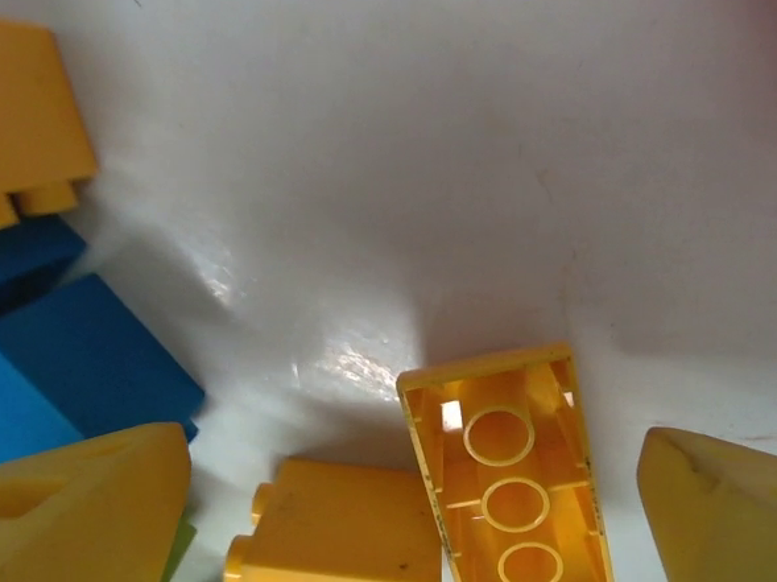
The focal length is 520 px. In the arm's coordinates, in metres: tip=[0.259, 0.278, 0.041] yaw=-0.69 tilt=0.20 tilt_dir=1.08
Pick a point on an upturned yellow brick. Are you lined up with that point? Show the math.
Upturned yellow brick: pixel (509, 477)
Where the gripper would land: (415, 442)
Gap right in the picture: about 0.018 m
Gap up in the picture: about -0.008 m
Picture right, in the arm's axes = (cos(yaw), sin(yaw)) = (cos(-0.69), sin(-0.69)) = (0.771, -0.637)
Picture up, in the arm's axes = (-sin(yaw), cos(yaw)) = (0.637, 0.771)
Move = gap right * picture right + gap up * picture up = 0.018 * (0.771, -0.637) + (-0.008) * (0.637, 0.771) = (0.009, -0.018) m
Goal = tip + move = (0.259, 0.278) + (0.009, -0.018) = (0.268, 0.260) m
Length of the move = sqrt(0.009^2 + (-0.018)^2) = 0.02012 m
Lined up (within 0.02 m)? 0.02012 >= 0.02, so no
